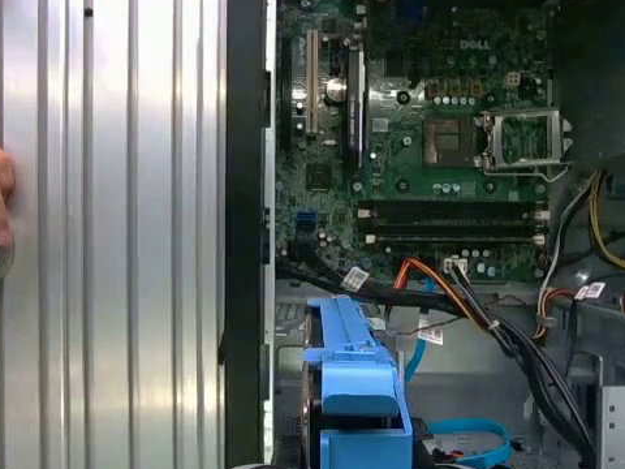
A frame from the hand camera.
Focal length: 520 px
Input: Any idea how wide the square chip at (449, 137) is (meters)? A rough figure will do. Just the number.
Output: 0.04
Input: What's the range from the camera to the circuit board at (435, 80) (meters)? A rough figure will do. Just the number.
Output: 0.44
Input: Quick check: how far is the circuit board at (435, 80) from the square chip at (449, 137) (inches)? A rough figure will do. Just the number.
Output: 2
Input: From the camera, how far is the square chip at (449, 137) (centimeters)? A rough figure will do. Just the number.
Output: 44
